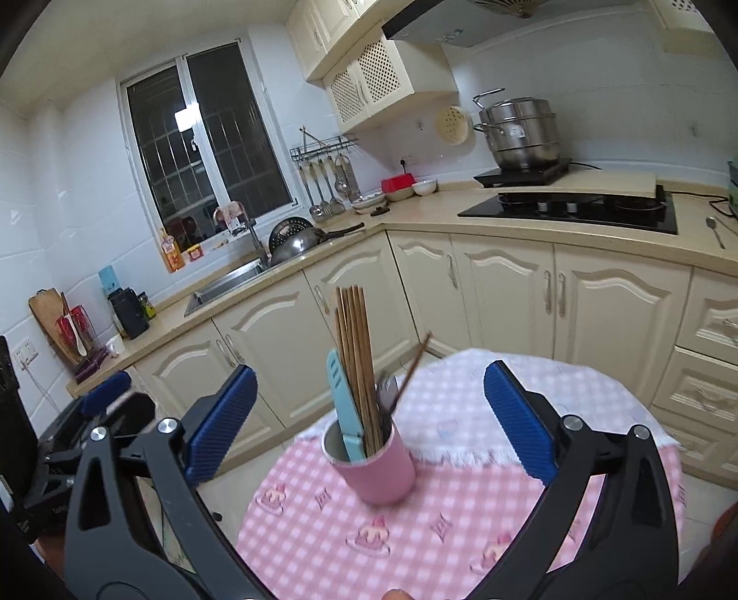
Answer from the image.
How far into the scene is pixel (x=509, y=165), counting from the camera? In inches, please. 33.9 inches
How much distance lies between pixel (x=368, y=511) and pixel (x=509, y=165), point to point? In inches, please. 40.9 inches
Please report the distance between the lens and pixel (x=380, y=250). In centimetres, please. 132.9 centimetres
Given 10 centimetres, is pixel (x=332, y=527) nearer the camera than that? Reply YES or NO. NO
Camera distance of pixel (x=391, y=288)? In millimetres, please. 1403 millimetres
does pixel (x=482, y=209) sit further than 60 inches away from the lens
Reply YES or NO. NO
